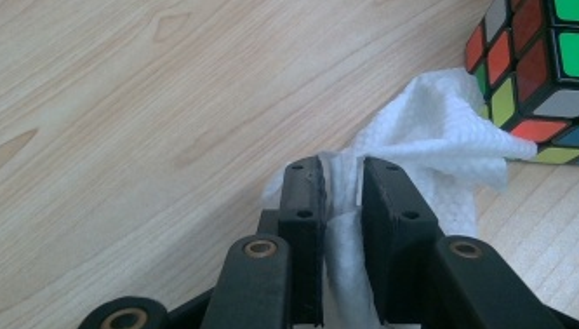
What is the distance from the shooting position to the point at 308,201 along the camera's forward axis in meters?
0.083

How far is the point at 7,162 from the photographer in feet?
0.524

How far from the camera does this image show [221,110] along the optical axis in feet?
0.537

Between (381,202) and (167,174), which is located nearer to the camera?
(381,202)

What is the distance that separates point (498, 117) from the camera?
11.9 centimetres

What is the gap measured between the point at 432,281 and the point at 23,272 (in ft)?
0.487

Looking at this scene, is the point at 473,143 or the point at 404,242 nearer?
the point at 404,242

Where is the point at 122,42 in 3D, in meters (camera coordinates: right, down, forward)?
(-0.076, -0.055, 0.177)

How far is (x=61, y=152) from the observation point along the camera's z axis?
0.160 m

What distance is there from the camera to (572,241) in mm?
138

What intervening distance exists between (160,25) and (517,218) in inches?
6.91

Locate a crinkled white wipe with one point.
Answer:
[425,155]

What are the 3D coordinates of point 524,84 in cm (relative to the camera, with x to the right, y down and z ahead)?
(6.5, -2.2, 10.1)

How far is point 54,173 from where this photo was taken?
6.19 inches

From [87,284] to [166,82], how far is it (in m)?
0.088

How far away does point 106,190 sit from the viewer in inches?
6.05

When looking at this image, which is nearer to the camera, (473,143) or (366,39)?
(473,143)

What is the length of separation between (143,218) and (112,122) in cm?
4.5
